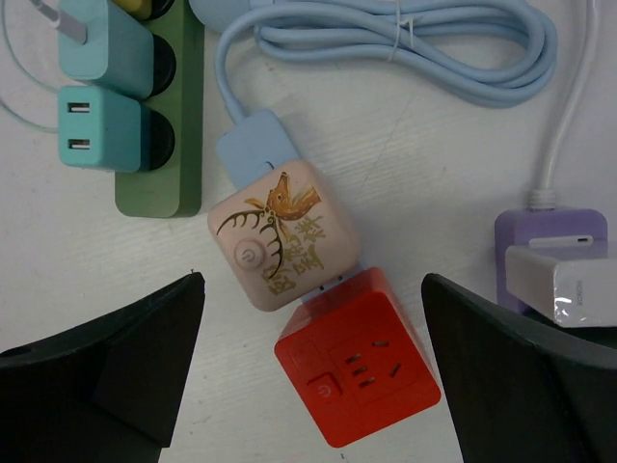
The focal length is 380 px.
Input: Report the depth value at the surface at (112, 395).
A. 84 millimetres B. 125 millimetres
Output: A
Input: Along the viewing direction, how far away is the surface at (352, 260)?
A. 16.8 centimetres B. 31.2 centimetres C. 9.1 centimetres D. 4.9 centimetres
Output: A
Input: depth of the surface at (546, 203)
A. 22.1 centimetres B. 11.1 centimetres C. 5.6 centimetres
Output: A
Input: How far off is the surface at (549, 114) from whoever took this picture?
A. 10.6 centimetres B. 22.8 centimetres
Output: B
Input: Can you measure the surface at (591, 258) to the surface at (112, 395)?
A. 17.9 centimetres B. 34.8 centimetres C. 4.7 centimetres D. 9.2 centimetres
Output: A
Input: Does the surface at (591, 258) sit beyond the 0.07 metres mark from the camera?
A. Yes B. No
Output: A
